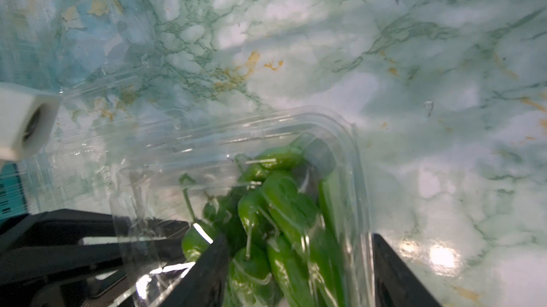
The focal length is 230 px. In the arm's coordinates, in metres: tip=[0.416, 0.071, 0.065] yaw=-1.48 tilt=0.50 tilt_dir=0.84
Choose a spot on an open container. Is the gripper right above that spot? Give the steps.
Open container: at (355, 166)
Going straight down, the gripper lands at: (298, 235)
Offset right in the picture ≈ 0.021 m
Offset up in the picture ≈ 0.021 m
Picture right, in the arm's axes = (cos(yaw), sin(yaw)) = (cos(-1.48), sin(-1.48)) = (0.091, -0.996)
Picture up, in the arm's axes = (-sin(yaw), cos(yaw)) = (0.996, 0.091)
Move = offset right · picture right + offset up · picture up = 0.021 · (0.091, -0.996) + 0.021 · (0.996, 0.091) = (0.023, -0.019) m
New position = tip + move = (0.416, 0.071) + (0.023, -0.019) = (0.439, 0.052) m
Length of the move = √(0.023² + (-0.019)²) = 0.030 m
Lined up (within 0.02 m)? 0.030 ≥ 0.02, so no
